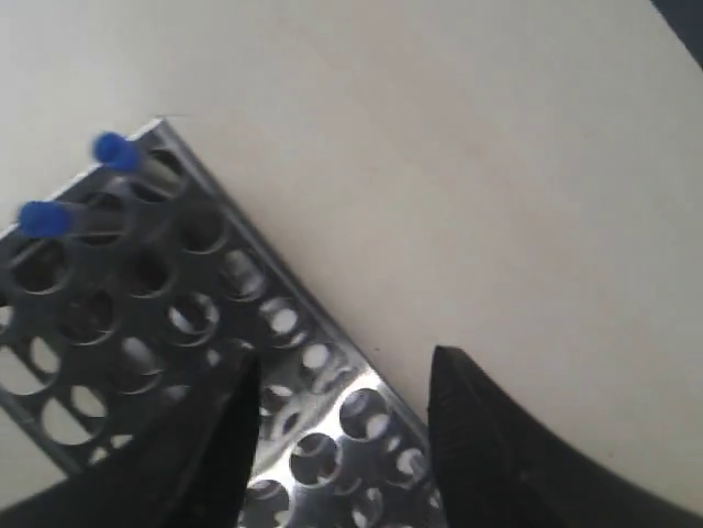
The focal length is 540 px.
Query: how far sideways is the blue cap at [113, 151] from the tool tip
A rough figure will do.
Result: 0.08 m left.
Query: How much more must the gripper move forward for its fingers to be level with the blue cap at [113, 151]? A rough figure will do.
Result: 0.08 m.
